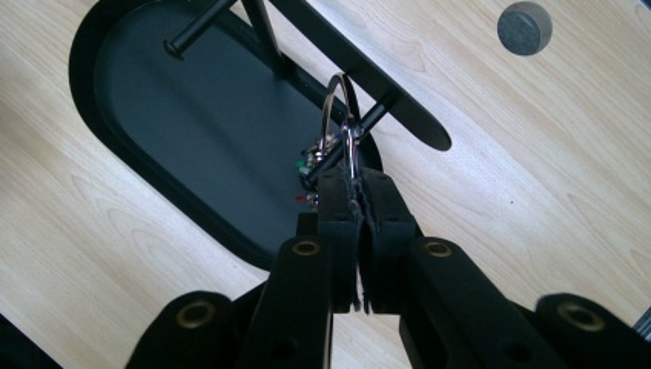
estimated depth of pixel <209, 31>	303 mm
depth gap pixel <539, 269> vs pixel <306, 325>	251 mm
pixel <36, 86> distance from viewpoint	310 mm
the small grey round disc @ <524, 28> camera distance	306 mm
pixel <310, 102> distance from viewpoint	303 mm
